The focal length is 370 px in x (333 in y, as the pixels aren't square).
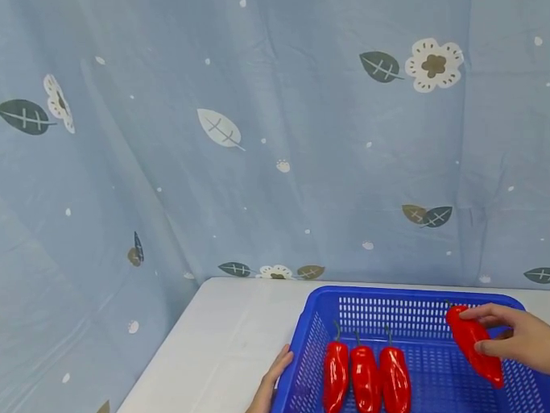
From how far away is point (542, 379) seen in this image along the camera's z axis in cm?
40.4

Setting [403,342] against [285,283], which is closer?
[403,342]

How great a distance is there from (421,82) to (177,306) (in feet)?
2.106

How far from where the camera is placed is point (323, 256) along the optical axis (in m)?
0.748

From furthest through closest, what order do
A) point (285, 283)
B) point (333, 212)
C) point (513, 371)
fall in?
point (285, 283) → point (333, 212) → point (513, 371)

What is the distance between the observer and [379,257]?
0.714m

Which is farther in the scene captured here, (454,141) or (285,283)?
(285,283)

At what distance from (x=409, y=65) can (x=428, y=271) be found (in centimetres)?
43.7

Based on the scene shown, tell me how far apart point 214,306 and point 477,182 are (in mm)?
565

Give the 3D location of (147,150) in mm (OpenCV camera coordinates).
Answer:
(-209, -105, 697)

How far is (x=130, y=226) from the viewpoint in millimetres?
692

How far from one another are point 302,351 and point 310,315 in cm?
6.7

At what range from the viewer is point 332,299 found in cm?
62.6

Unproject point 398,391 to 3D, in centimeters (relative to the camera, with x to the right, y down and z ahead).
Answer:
(17.5, 29.5, 50.9)

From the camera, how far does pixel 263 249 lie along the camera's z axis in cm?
78.4

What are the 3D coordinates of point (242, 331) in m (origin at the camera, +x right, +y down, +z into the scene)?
(-0.056, 0.250, 0.705)

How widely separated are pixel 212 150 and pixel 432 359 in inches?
20.92

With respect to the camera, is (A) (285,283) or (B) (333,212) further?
(A) (285,283)

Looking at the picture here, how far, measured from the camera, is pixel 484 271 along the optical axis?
0.663 m

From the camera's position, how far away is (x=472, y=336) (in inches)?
17.71

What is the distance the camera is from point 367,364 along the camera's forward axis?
55.4 centimetres

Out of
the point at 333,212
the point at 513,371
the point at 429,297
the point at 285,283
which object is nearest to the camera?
the point at 513,371

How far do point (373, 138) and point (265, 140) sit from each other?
6.87 inches
